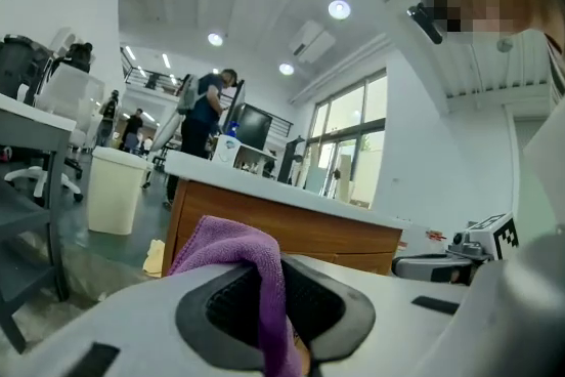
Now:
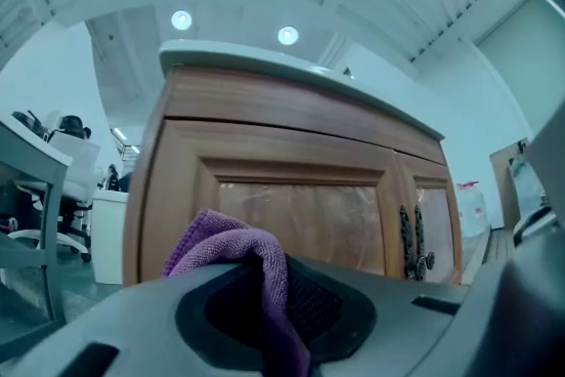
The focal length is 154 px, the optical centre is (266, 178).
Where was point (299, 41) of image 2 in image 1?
[348, 19]
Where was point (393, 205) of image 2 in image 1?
hidden
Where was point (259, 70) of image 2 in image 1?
[252, 198]
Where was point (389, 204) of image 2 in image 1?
hidden
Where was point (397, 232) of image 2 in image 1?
hidden
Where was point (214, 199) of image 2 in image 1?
hidden
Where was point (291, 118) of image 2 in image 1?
hidden
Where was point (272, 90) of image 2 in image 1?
[256, 218]
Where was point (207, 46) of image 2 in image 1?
[211, 175]
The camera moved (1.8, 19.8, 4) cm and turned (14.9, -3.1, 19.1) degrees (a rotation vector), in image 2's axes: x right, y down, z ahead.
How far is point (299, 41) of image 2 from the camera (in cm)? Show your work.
In image 1: (348, 19)
Lens distortion: too large to triangulate
Estimated depth ≈ 367.3 cm
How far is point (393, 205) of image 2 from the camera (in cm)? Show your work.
In image 1: hidden, so can't triangulate
Estimated depth ≈ 14.9 cm
